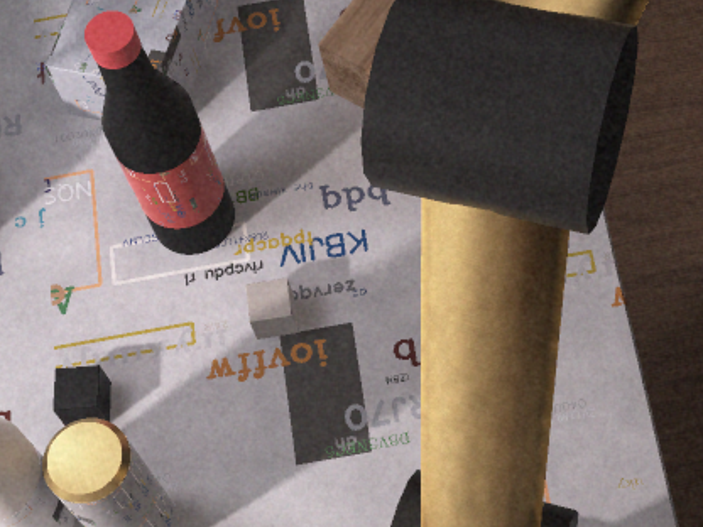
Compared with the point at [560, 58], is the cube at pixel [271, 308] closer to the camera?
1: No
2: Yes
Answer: 1
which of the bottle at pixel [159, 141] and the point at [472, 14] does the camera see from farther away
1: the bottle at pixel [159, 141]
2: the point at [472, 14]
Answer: 1
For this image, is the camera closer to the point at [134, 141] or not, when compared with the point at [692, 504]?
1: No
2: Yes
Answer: 2
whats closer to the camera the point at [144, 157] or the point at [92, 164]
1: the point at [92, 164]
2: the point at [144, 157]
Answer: 2
